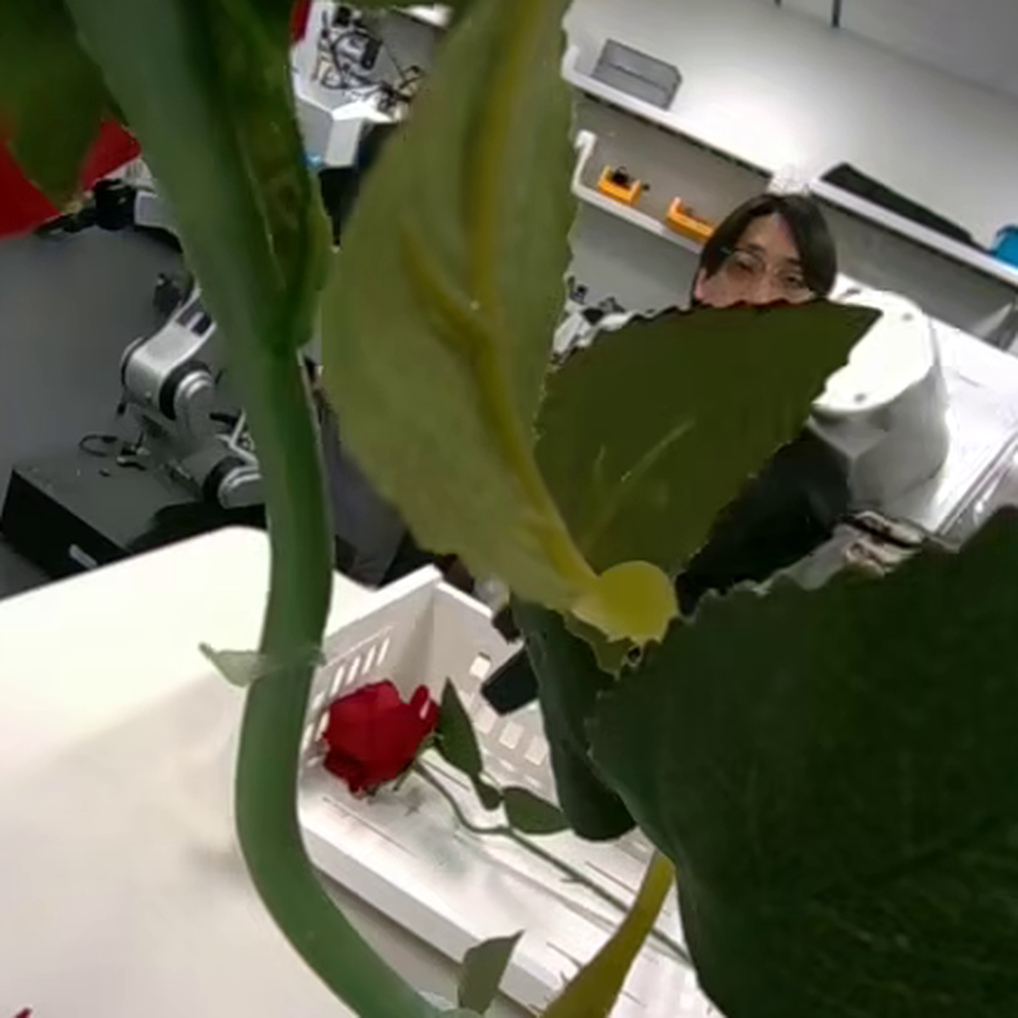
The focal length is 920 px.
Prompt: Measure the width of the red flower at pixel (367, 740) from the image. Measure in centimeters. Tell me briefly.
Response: The red flower at pixel (367, 740): about 8.8 centimetres.

